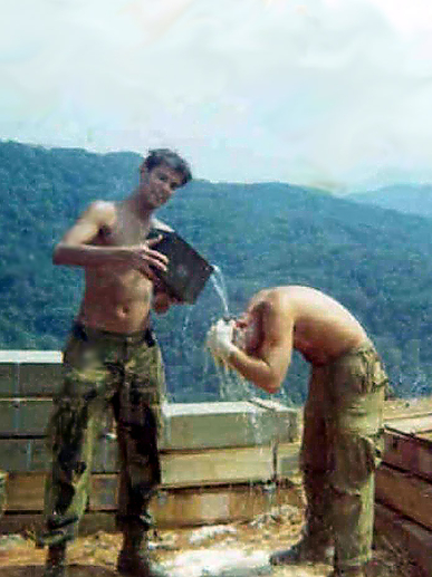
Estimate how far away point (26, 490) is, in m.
5.129
